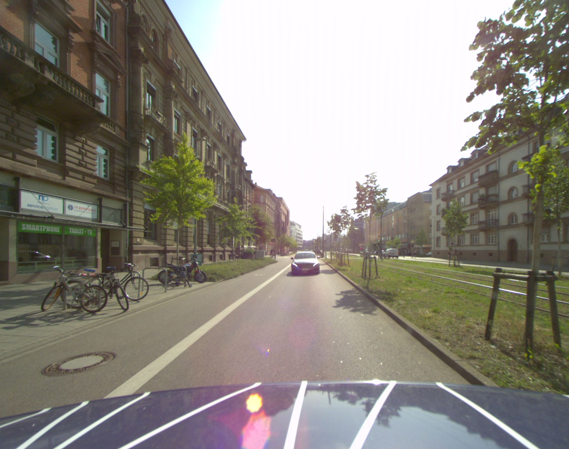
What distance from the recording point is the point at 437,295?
393 inches

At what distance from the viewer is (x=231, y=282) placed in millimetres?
14173

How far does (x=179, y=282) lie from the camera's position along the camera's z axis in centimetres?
1082

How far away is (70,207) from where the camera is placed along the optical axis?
1305 centimetres

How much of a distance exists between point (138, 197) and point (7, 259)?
7.83 m

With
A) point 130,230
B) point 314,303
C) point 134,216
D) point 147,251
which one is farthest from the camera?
point 147,251

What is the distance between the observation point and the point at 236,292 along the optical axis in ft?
33.9

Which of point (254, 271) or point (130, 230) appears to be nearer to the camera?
point (130, 230)

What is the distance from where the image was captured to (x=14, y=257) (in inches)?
420

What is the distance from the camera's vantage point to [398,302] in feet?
28.2

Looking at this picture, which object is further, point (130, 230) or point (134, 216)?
point (134, 216)

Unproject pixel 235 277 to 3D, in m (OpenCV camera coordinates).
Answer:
(-2.80, 3.18, 15.46)

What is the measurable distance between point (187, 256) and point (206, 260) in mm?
3775

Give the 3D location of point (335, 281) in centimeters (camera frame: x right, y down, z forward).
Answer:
(332, 361, 1612)

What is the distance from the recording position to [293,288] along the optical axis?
438 inches

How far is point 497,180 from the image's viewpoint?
33139mm

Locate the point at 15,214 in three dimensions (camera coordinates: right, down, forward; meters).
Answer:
(-9.95, -0.29, 10.76)

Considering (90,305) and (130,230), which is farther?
(130,230)

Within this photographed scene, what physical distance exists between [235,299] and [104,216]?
12.0 m

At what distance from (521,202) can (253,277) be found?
108ft

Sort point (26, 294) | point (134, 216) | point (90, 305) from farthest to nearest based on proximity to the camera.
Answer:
point (134, 216), point (26, 294), point (90, 305)

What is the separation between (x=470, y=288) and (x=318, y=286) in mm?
7645

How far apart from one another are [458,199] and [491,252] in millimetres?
12135
